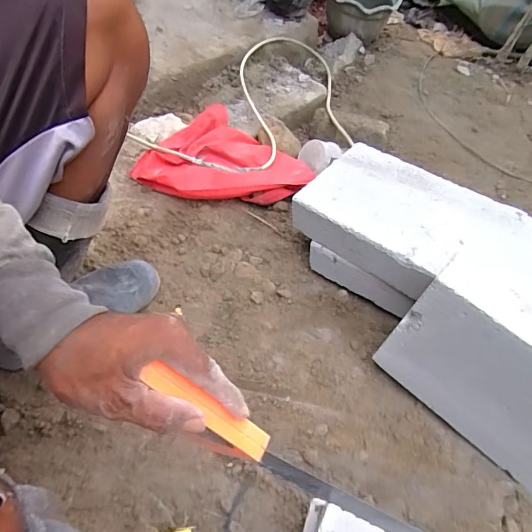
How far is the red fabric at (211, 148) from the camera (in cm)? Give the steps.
Edge pixels: (128, 175), (315, 175)
Physical size ~ 40.2 cm
Size in the image = 315 - 128 = 187 px
Focal length ~ 410 px
Depth = focal length * physical size / size in the image = 410 * 40.2 / 187 = 88.1 cm
